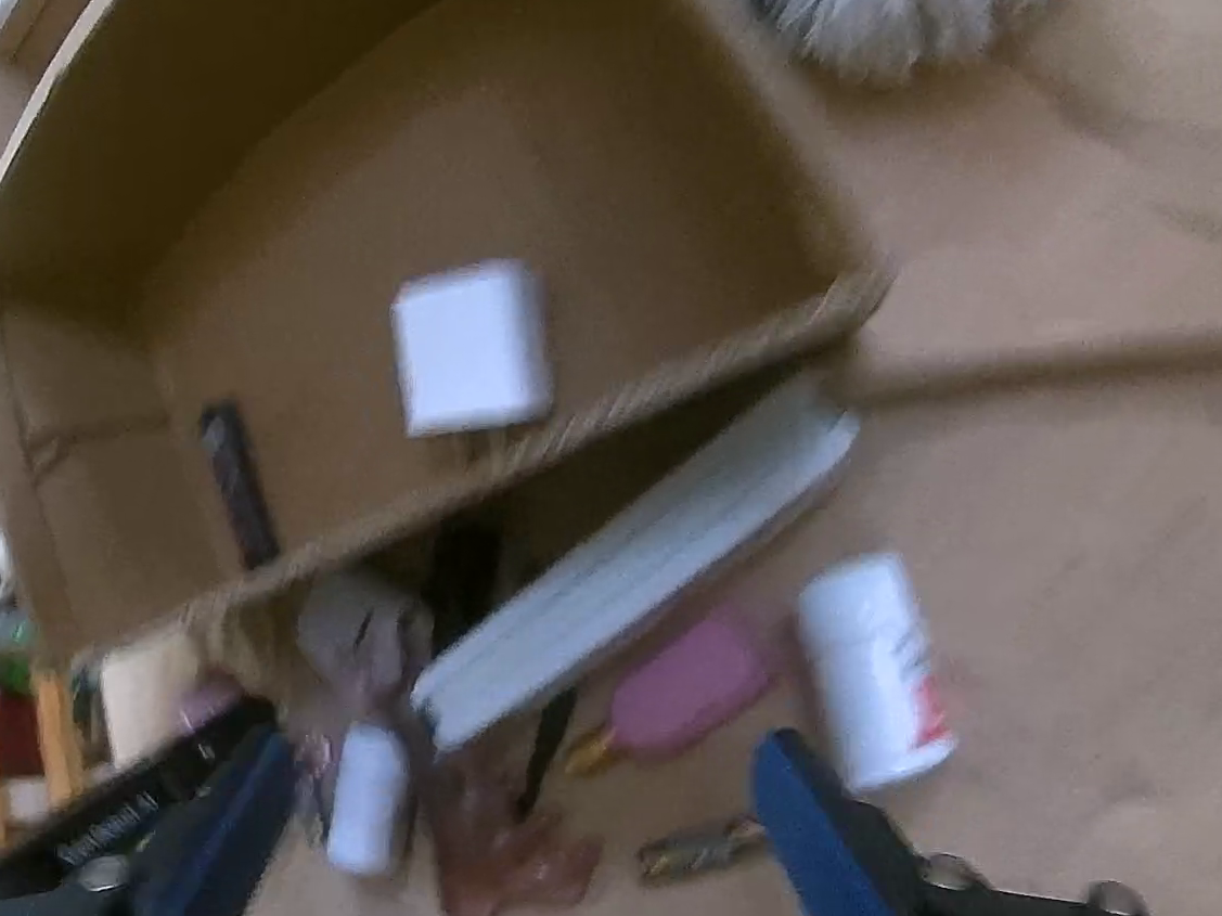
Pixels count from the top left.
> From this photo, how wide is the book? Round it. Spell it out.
two centimetres
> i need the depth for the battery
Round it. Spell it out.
sixteen centimetres
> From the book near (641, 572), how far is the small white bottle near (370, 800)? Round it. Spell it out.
twelve centimetres
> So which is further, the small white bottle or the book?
the small white bottle
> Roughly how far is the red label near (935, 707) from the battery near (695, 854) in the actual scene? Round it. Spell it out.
eight centimetres
